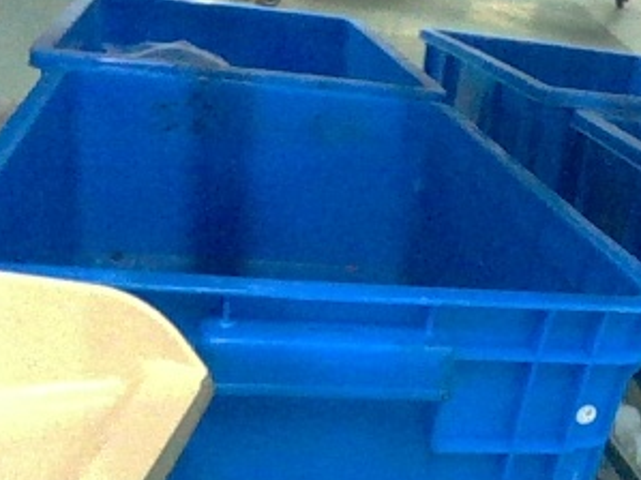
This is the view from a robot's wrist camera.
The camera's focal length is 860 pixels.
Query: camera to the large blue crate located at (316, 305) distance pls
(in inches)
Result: It's 13.2 in away.
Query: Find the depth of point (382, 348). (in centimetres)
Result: 33.8 cm, roughly.
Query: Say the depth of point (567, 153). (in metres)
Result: It's about 0.834 m away.
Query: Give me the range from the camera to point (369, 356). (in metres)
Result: Approximately 0.338 m.
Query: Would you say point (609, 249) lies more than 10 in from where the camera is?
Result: yes
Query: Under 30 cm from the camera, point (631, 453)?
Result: no
